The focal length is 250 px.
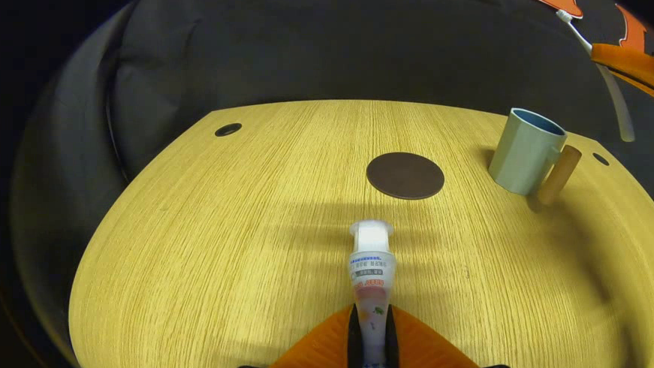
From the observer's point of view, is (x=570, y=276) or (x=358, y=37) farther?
(x=358, y=37)

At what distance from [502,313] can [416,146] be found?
1.024 feet

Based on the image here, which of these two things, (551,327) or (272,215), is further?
(272,215)

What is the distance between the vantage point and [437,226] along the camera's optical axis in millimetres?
235

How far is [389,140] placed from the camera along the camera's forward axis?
0.404 meters

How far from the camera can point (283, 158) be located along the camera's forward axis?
1.281 feet

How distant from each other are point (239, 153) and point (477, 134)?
0.463 metres

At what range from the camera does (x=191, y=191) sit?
0.342 metres

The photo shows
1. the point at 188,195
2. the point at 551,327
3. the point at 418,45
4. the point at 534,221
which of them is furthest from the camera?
the point at 418,45

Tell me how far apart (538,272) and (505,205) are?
0.115m

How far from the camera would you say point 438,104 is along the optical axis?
0.589 metres

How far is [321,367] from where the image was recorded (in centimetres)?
6.7

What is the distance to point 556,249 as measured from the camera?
0.581 ft

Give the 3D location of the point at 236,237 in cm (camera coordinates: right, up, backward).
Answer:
(-10.5, -6.5, -25.3)

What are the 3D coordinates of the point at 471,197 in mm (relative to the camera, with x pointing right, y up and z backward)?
(182, -16, -266)

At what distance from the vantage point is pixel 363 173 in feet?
1.072

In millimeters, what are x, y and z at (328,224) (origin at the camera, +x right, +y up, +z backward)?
(1, -49, -256)

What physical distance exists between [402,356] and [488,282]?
16.0 centimetres

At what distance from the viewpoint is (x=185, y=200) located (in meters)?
0.325

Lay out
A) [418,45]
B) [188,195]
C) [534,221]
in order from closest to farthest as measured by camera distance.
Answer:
1. [534,221]
2. [188,195]
3. [418,45]

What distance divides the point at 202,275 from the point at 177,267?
43 mm

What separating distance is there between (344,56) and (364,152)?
14.49 inches

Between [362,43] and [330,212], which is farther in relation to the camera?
[362,43]
